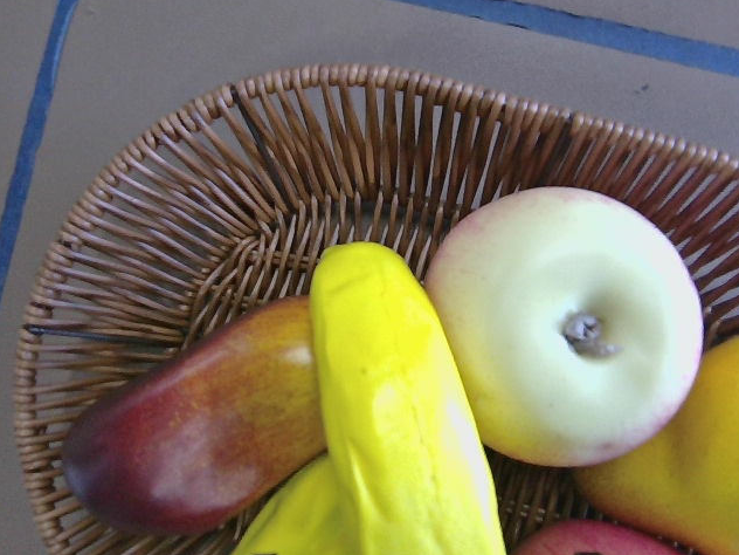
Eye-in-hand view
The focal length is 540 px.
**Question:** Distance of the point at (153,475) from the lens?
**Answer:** about 16.5 centimeters

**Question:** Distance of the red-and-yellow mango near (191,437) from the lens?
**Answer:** about 16.5 centimeters

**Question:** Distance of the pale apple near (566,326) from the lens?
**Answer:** about 13.3 centimeters

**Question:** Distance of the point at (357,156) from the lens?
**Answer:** about 19.6 centimeters

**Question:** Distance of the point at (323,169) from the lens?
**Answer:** about 20.0 centimeters

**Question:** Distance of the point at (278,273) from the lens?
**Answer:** about 21.6 centimeters

